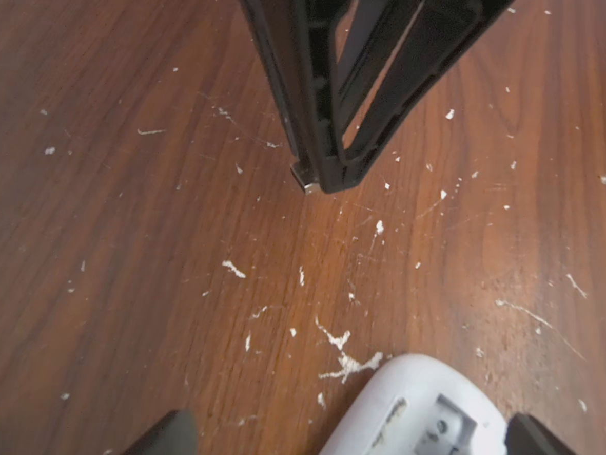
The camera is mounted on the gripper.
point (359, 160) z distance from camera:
0.124 m
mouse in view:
yes
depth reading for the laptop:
not in view
